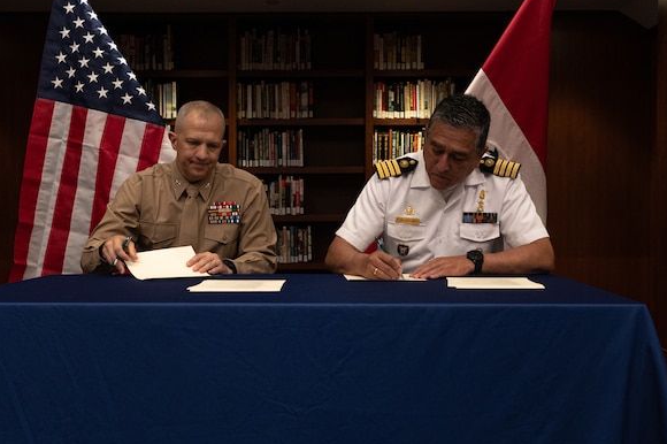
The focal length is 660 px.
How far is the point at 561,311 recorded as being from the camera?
1.36 m

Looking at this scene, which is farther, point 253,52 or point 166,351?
point 253,52

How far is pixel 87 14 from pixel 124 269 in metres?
1.59

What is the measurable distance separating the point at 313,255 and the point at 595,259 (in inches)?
82.6

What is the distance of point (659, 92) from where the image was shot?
12.2ft

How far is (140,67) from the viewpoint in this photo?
190 inches

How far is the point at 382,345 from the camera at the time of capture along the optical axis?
135cm

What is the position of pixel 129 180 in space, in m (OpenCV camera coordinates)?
(-0.80, -0.16, 2.57)

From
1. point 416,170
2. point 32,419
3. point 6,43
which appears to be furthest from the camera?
point 6,43

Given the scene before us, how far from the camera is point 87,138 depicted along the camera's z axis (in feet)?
9.77

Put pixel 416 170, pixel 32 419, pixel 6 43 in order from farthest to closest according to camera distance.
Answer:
1. pixel 6 43
2. pixel 416 170
3. pixel 32 419

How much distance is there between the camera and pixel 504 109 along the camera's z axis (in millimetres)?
3153

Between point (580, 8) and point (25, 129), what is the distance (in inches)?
163

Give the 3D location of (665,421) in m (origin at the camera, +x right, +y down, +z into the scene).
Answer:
(0.65, 0.39, 1.34)

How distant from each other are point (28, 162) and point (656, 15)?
424 centimetres

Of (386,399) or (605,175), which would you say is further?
(605,175)

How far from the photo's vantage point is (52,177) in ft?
9.69

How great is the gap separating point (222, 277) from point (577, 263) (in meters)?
3.87

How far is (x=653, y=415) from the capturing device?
136 cm

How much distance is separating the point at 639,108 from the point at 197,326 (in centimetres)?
455

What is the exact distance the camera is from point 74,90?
297cm

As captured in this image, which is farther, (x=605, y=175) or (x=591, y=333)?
(x=605, y=175)

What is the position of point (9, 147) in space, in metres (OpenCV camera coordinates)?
(-2.41, -0.55, 4.83)
